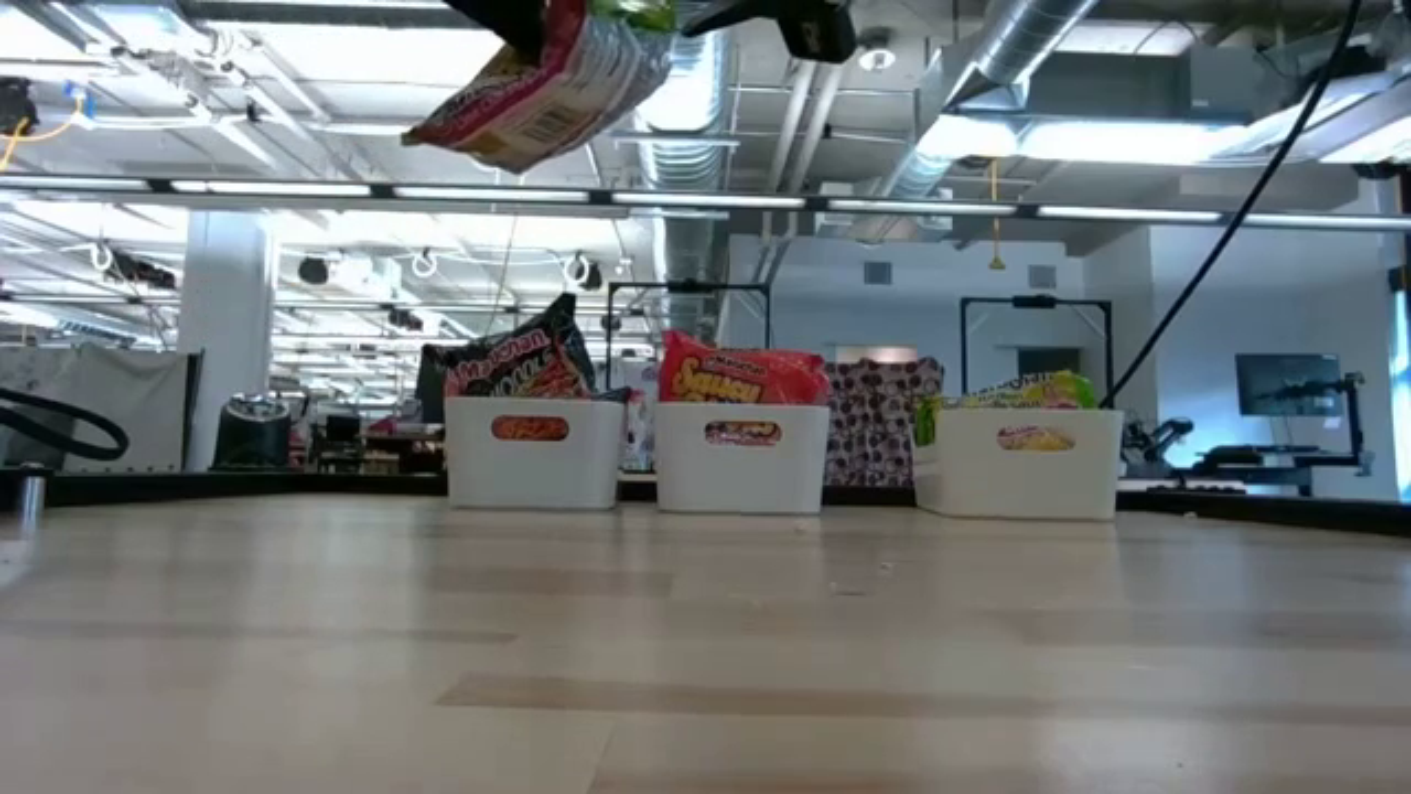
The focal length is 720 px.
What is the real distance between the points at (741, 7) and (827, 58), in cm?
7.5
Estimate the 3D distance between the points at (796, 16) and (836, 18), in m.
0.024
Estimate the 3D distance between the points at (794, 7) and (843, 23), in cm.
3.7
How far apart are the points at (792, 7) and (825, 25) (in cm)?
2.7
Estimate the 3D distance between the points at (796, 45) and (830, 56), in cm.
3.8
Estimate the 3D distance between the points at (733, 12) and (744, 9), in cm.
0.7
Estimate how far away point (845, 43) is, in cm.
45.2
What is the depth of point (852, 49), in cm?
45.7
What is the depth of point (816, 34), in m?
0.469
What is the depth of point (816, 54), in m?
0.471
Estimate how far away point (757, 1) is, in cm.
41.8
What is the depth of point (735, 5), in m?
0.421
